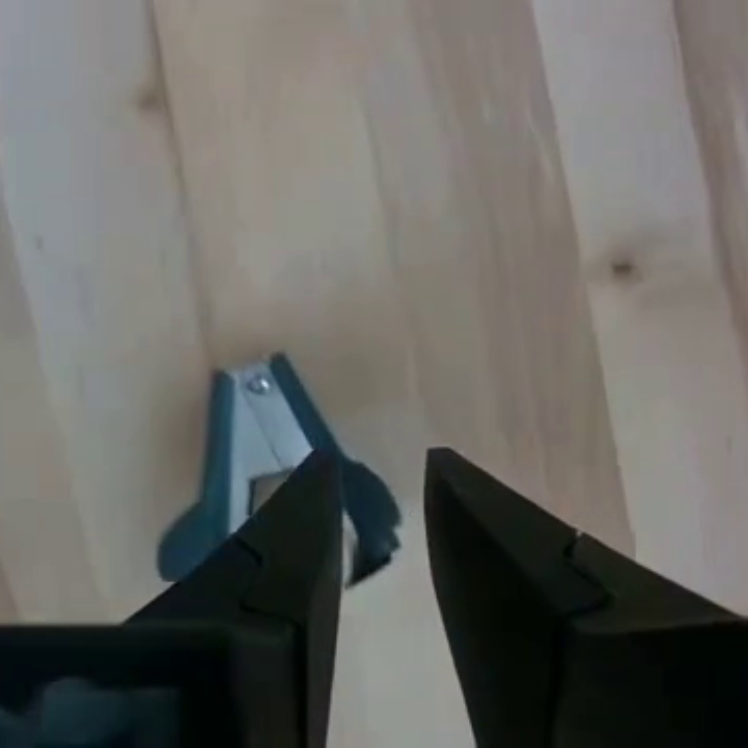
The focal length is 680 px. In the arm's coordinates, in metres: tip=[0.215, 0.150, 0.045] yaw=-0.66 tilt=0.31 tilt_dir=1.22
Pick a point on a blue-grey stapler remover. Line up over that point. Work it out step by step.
Blue-grey stapler remover: at (264, 422)
Where the gripper would land: (397, 434)
Gap right in the image ≈ -0.028 m
Gap up in the image ≈ 0.006 m
Image right, in the arm's axes = (cos(yaw), sin(yaw)) = (cos(-0.66), sin(-0.66)) = (0.790, -0.613)
Image up, in the arm's axes = (-sin(yaw), cos(yaw)) = (0.613, 0.790)
Move = gap right * image right + gap up * image up = -0.028 * (0.790, -0.613) + 0.006 * (0.613, 0.790) = (-0.018, 0.022) m
New position = tip + move = (0.215, 0.150) + (-0.018, 0.022) = (0.197, 0.172) m
Length of the move = sqrt((-0.018)^2 + 0.022^2) = 0.028 m
Lined up before the move (within 0.02 m)? 0.028 >= 0.02, so no
